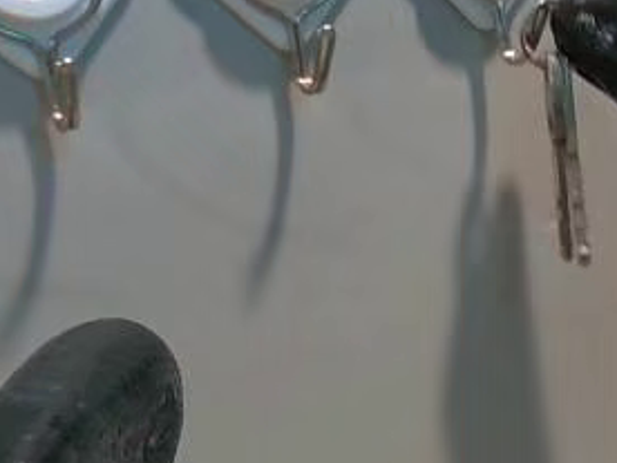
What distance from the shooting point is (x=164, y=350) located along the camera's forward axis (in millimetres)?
101

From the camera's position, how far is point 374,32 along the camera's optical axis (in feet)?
0.82

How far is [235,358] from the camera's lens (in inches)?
9.31

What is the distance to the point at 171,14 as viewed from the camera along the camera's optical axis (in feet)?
0.74

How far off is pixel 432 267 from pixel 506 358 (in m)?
0.04

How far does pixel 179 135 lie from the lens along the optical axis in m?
0.23

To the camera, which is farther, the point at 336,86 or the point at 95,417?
the point at 336,86

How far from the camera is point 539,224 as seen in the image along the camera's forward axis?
27.5 cm

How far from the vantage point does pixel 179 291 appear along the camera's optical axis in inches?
9.07

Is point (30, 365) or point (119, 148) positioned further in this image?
point (119, 148)

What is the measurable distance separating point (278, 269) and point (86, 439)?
0.17 metres

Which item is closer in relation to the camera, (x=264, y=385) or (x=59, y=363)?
(x=59, y=363)

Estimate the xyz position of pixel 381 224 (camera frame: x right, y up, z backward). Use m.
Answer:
(0.020, 0.002, -0.253)

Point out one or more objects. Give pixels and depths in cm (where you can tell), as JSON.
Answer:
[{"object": "keys", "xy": [566, 166]}, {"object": "grey board", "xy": [233, 325], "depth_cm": 23.6}]

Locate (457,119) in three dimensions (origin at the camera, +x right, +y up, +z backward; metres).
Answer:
(0.043, 0.032, -0.261)

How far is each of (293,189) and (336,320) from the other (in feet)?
0.12

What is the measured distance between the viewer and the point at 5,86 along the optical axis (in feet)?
0.70

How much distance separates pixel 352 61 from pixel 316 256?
0.05 metres
